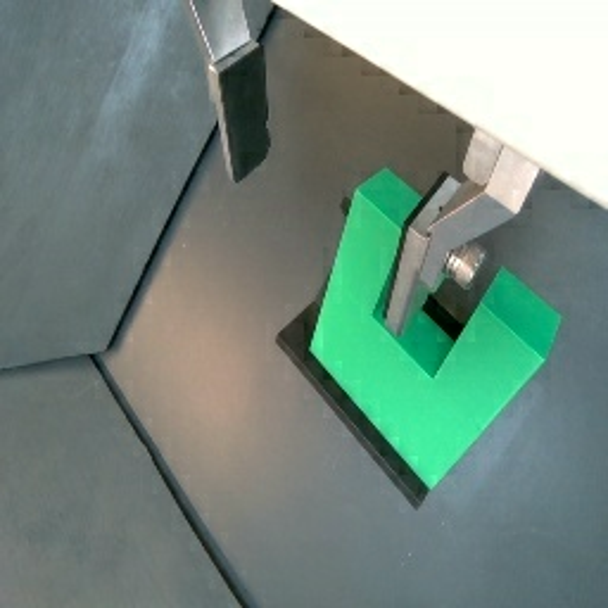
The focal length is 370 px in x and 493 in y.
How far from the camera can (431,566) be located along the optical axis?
0.245 meters

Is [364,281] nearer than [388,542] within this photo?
Yes

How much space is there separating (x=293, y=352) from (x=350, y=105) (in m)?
0.151

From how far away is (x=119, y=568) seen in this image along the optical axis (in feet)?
0.933

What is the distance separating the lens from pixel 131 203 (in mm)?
325

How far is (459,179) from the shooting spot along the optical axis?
0.832ft

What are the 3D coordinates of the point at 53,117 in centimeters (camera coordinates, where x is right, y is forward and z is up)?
(-19.6, 29.4, 11.2)

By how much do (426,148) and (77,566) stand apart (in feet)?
1.150

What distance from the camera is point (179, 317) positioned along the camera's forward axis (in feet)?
1.096

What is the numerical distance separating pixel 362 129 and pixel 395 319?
183 millimetres

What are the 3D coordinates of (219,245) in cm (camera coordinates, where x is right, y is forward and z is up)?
(-6.7, 32.3, 3.8)

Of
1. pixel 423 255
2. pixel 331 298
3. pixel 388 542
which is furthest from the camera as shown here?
pixel 388 542

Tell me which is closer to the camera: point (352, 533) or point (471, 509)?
point (471, 509)

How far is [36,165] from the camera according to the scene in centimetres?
30.0

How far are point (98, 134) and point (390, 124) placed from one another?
236 millimetres

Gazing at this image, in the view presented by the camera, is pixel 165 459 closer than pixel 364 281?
No

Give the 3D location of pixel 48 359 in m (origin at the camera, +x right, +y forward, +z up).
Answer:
(-0.236, 0.348, -0.040)

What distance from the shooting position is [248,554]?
0.295 metres

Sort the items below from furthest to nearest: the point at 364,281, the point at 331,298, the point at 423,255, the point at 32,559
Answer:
the point at 32,559
the point at 331,298
the point at 364,281
the point at 423,255

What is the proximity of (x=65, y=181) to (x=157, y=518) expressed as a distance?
0.741 ft

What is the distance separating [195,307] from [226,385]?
0.060 metres

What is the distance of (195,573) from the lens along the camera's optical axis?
292 millimetres

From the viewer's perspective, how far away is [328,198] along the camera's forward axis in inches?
11.33
